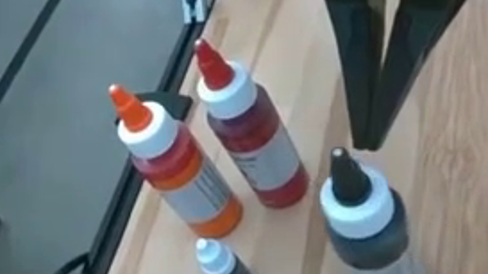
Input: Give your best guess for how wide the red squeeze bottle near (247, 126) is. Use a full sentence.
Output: Width-wise, the red squeeze bottle near (247, 126) comes in at 3.2 cm.
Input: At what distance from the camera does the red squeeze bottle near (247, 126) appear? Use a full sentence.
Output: The photo places the red squeeze bottle near (247, 126) at a depth of 29.6 cm.
